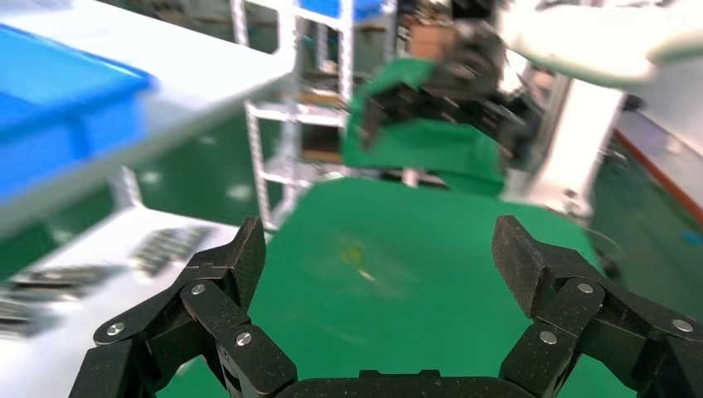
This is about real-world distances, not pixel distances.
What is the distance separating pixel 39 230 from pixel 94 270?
67.29 inches

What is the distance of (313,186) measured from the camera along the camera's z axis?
0.81 meters

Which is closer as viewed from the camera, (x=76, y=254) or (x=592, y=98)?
(x=76, y=254)

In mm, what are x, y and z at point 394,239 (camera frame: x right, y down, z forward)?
(76, 65, 662)

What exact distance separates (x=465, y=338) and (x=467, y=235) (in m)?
0.24

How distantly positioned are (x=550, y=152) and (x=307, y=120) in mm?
1183

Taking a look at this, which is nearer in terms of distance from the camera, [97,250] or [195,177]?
[97,250]

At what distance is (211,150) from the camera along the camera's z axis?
108.93 inches

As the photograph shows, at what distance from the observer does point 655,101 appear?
3.08 metres

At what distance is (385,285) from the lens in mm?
564

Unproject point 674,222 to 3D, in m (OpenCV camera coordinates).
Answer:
(2.136, 0.127, 2.371)

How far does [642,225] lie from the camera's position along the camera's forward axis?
2.33 metres

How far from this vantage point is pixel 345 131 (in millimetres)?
1452

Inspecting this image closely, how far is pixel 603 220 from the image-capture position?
7.707 feet

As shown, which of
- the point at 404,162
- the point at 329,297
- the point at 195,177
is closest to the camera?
the point at 329,297

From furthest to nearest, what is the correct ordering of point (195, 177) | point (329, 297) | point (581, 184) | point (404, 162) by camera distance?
point (195, 177) > point (581, 184) > point (404, 162) > point (329, 297)

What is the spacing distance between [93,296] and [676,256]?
9.001 ft

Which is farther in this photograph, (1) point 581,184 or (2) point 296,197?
(1) point 581,184

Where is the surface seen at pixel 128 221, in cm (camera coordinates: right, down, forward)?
(-51.4, 4.2, 82.1)

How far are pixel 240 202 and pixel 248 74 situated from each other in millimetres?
1772

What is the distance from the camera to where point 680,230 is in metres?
2.30

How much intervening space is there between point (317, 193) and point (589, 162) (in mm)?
1535

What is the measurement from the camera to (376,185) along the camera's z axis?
0.83 meters
